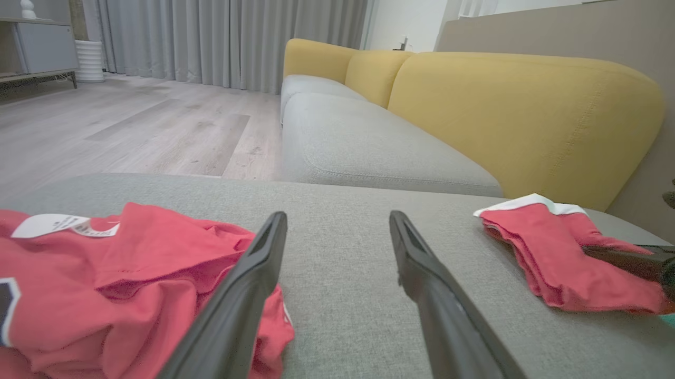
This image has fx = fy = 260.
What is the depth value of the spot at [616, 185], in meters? approx. 0.664 meters
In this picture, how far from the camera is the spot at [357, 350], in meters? approx. 0.167 meters
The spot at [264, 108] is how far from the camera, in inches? approx. 96.2 inches
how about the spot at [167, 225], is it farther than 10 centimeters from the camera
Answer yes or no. yes
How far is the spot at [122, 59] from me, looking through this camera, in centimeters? approx. 272.8 centimeters
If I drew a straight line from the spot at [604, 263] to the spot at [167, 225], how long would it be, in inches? approx. 15.4 inches
